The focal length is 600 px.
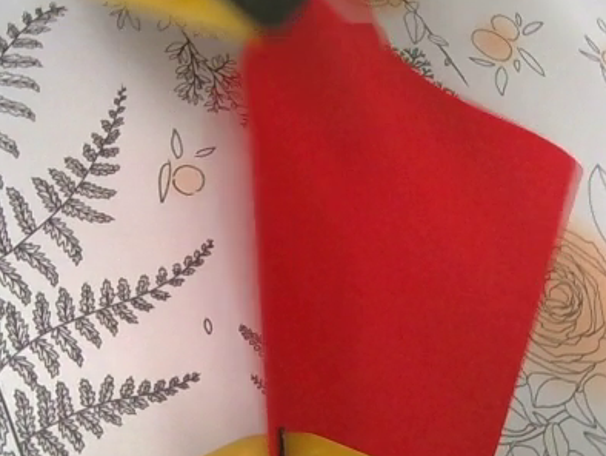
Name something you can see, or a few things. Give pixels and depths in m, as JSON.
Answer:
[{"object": "red paper", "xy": [397, 253], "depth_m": 0.135}]

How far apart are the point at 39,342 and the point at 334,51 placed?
0.328 feet

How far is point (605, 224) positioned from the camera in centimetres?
15.9

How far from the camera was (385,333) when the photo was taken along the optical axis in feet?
0.415

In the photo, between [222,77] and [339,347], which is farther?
[222,77]

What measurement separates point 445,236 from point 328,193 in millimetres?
29

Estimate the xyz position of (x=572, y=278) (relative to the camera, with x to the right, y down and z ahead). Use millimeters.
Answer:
(65, 12, 148)

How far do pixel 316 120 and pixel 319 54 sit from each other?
2.1cm

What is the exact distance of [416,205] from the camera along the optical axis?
0.462 ft

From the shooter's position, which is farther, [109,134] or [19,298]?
[109,134]

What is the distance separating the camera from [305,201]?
0.444 ft

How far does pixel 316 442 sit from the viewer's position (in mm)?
85

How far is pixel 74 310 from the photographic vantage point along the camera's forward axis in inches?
4.45

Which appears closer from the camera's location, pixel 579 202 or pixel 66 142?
pixel 66 142

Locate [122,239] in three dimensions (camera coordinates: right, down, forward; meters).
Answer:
(-0.037, 0.002, 0.122)

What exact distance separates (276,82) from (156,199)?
43mm

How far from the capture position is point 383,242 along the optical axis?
135 millimetres

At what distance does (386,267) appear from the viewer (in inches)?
5.23
